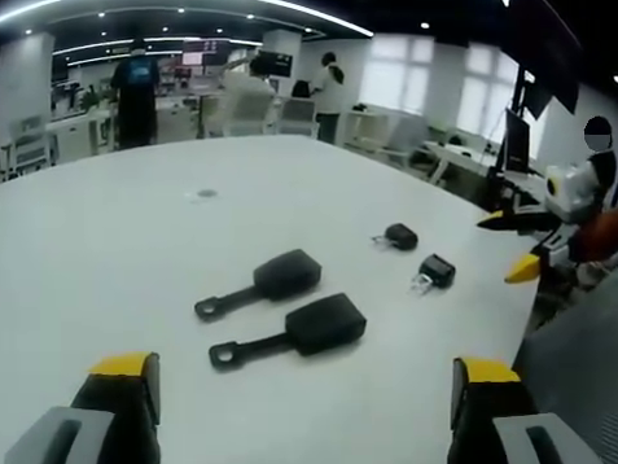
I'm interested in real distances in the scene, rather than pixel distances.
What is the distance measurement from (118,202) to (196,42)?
366.7 cm

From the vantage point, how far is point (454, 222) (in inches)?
24.41

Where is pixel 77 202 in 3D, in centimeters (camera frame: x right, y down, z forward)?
(-51.0, -6.4, 44.7)

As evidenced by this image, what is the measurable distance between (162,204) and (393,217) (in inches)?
19.16

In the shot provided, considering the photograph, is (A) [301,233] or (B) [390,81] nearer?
(A) [301,233]

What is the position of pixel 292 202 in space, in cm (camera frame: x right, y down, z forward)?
(-3.5, -6.1, 57.7)

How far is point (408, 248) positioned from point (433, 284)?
0.096 meters

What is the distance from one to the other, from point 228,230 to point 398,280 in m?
0.279

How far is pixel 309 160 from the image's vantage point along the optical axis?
0.911 meters

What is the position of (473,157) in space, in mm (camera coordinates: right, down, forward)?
(1652, -739, 2337)

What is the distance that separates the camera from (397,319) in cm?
31.3

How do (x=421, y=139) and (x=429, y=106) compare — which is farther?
(x=429, y=106)

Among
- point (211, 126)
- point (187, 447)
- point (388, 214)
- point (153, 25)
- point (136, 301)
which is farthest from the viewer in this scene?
point (153, 25)

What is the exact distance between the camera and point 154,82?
86.78 inches

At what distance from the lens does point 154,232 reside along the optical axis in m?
0.402

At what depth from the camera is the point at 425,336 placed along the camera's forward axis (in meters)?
0.291

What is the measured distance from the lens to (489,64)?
3.411 meters

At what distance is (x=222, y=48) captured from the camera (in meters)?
3.036

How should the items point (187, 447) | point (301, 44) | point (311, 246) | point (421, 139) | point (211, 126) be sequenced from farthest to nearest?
1. point (301, 44)
2. point (421, 139)
3. point (211, 126)
4. point (311, 246)
5. point (187, 447)

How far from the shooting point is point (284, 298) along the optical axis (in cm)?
32.2

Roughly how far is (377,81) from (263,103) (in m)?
3.682

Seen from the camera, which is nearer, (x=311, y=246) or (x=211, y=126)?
(x=311, y=246)

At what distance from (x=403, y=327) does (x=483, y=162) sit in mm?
2530
